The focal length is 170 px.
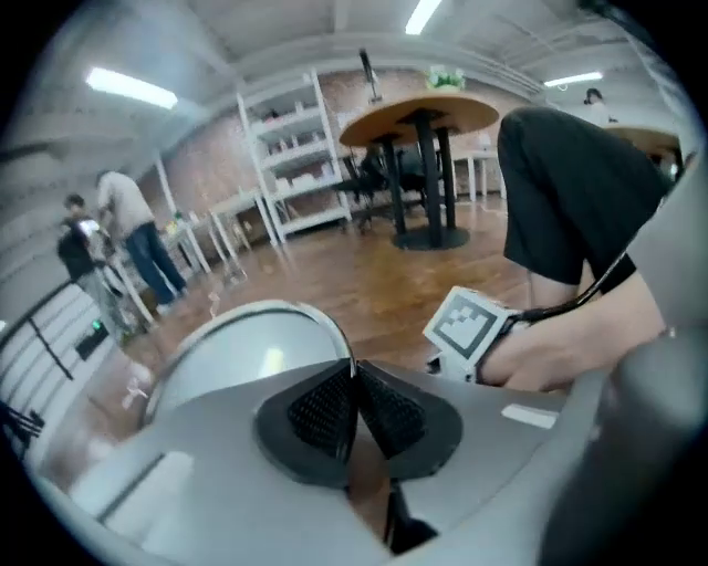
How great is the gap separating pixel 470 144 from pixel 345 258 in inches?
138.53

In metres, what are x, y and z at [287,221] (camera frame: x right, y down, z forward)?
(-1.098, -0.945, 2.601)

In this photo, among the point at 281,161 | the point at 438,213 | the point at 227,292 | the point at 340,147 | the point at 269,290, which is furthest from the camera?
the point at 340,147

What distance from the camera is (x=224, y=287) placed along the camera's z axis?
1.44 meters

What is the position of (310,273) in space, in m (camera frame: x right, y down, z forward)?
(-0.281, -0.030, 1.079)

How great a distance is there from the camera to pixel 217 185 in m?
2.15

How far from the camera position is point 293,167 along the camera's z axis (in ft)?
7.11

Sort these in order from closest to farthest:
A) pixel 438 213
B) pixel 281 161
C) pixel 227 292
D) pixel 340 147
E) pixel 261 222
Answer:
1. pixel 438 213
2. pixel 227 292
3. pixel 281 161
4. pixel 340 147
5. pixel 261 222

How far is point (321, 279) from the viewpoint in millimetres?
957

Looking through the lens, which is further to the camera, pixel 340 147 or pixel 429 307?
pixel 340 147

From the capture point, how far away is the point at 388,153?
1.01 meters

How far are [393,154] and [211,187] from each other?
301.1 cm

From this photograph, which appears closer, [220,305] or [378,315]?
[378,315]

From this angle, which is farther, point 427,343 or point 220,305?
point 220,305

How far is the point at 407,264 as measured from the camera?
82.2 centimetres

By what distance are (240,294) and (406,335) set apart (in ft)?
4.01

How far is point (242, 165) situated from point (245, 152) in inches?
8.67

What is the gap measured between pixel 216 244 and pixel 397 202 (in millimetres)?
2912

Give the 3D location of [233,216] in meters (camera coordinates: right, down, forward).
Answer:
(-1.698, -0.888, 2.011)

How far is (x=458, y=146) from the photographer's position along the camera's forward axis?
2294mm

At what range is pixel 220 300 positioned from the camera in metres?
1.20

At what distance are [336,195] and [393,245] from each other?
1.92m

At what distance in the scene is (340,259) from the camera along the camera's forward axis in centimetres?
114.7
